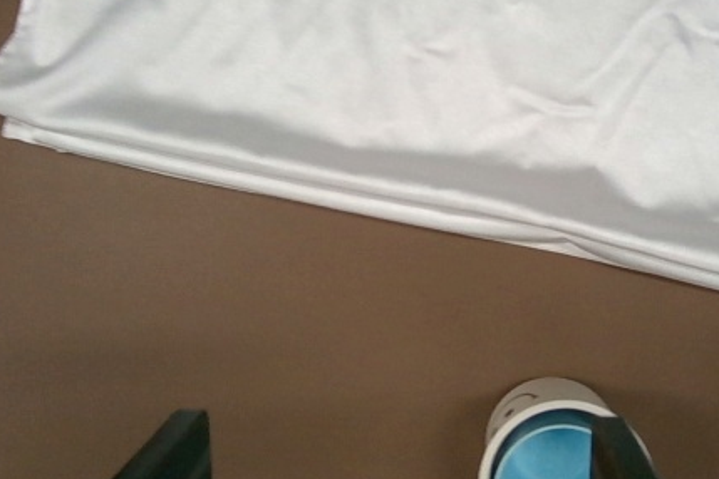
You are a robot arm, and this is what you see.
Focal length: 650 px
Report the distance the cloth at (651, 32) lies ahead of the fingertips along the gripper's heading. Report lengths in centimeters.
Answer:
29.4
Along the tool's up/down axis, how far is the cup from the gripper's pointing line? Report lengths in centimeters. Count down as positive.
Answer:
+9.8
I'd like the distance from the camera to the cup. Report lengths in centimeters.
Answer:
35.8
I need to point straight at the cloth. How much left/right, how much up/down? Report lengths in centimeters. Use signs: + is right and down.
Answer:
[+15.2, -15.1]
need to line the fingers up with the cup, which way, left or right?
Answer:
right
